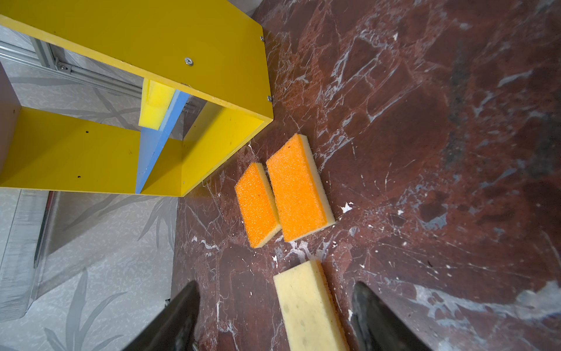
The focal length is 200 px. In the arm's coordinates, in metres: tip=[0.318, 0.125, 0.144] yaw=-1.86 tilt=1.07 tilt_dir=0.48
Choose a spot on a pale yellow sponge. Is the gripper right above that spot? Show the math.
Pale yellow sponge: pixel (312, 323)
Spot straight below the gripper: (389, 258)
Offset right in the picture: about -0.076 m
Offset up in the picture: about -0.067 m
Picture right, in the arm's axes = (cos(yaw), sin(yaw)) = (cos(-1.86), sin(-1.86)) = (-0.285, -0.958)
Picture up, in the arm's axes = (-sin(yaw), cos(yaw)) = (0.958, -0.285)
Move = offset right * picture right + offset up * picture up = -0.076 * (-0.285, -0.958) + (-0.067) * (0.958, -0.285) = (-0.043, 0.092) m
New position = tip + move = (0.318, 0.125) + (-0.043, 0.092) = (0.275, 0.217) m
Distance to move = sqrt((-0.043)^2 + 0.092^2) = 0.102 m
Lined up (within 0.02 m)? 0.102 >= 0.02, so no
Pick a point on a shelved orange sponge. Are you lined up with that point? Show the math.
Shelved orange sponge: pixel (301, 199)
Spot straight below the gripper: (389, 258)
Offset right in the picture: about -0.085 m
Offset up in the picture: about 0.055 m
Picture right, in the arm's axes = (cos(yaw), sin(yaw)) = (cos(-1.86), sin(-1.86)) = (-0.285, -0.958)
Picture up, in the arm's axes = (-sin(yaw), cos(yaw)) = (0.958, -0.285)
Move = offset right * picture right + offset up * picture up = -0.085 * (-0.285, -0.958) + 0.055 * (0.958, -0.285) = (0.077, 0.066) m
New position = tip + move = (0.318, 0.125) + (0.077, 0.066) = (0.395, 0.191) m
Distance to move = sqrt(0.077^2 + 0.066^2) = 0.101 m
Lined up (within 0.02 m)? 0.101 >= 0.02, so no
